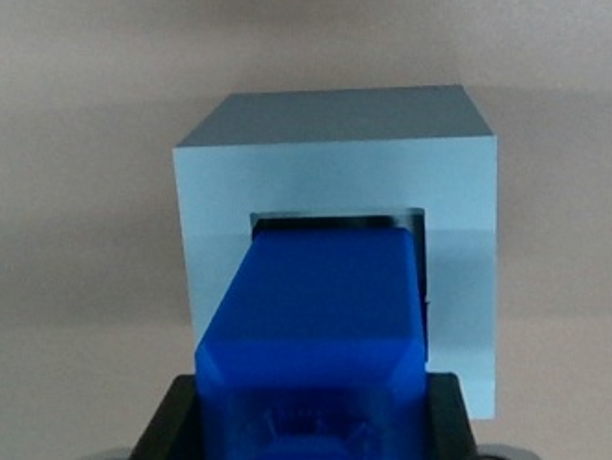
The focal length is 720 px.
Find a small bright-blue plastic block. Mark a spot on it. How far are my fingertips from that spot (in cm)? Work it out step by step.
Where the fingertips would meet: pixel (321, 391), depth ≈ 15.5 cm
Small bright-blue plastic block: pixel (310, 353), depth ≈ 14.2 cm
Forward = object depth - fingertip depth = 14.2 - 15.5 = -1.3 cm
Right of the fingertips ≈ -0.1 cm
Down from the fingertips ≈ -1.2 cm
Straight-line distance = √(forward² + right² + down²) = √((-1.3)² + (-0.1)² + (-1.2)²) = 1.8 cm
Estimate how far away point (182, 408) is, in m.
0.133
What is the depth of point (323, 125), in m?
0.222
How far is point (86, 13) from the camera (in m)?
0.271
